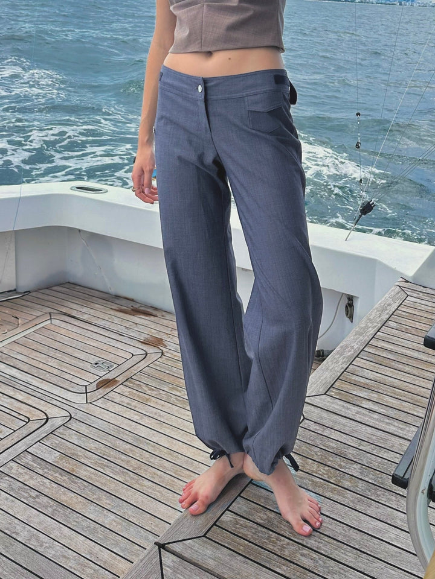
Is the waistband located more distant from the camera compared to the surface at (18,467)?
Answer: nope
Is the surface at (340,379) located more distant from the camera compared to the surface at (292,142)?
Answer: yep
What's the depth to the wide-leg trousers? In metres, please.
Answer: 2.47 m
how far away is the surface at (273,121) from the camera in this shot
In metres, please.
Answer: 2.29 m
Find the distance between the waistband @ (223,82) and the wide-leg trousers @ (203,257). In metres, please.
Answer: 0.46 m
